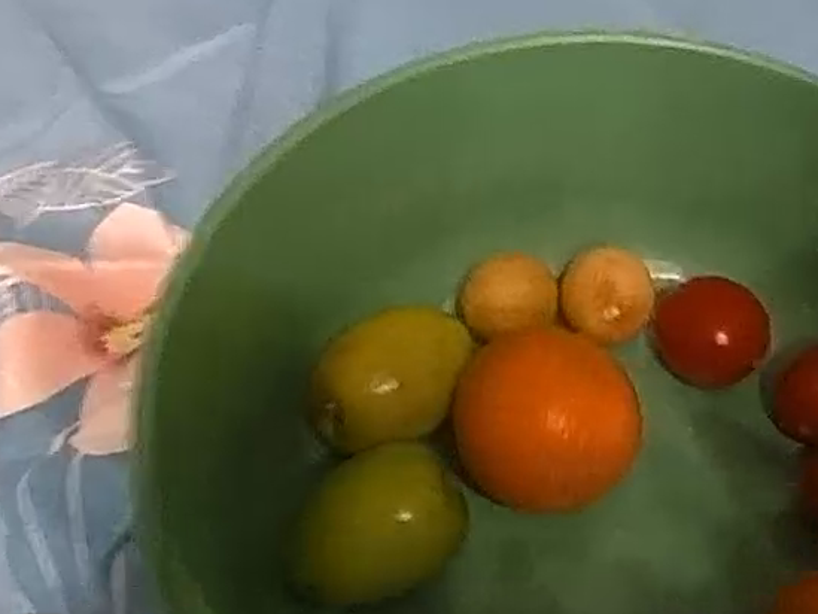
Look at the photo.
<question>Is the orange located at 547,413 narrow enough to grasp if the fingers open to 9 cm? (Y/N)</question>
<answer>Y</answer>
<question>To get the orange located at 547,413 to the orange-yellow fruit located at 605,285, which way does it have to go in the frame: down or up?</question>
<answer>up</answer>
